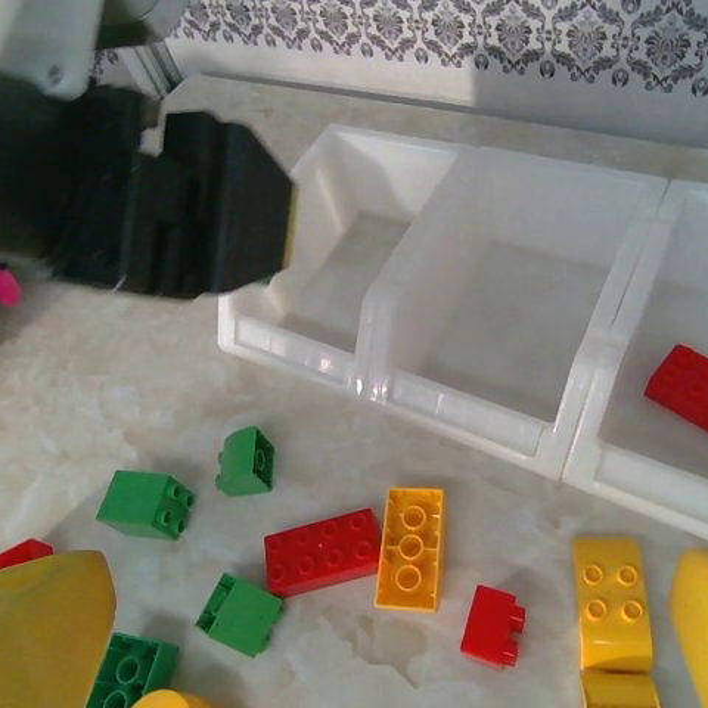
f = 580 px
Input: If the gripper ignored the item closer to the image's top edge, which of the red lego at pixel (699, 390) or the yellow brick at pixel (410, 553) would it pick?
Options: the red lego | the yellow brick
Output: the yellow brick
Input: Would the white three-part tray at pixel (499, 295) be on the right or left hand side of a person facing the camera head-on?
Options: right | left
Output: left
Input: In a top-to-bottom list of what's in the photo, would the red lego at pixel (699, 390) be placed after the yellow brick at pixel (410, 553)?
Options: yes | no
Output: no
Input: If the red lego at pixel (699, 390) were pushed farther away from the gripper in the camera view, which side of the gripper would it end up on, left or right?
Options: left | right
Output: right
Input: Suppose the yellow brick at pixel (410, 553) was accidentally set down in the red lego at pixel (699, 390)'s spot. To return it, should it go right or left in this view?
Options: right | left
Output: left
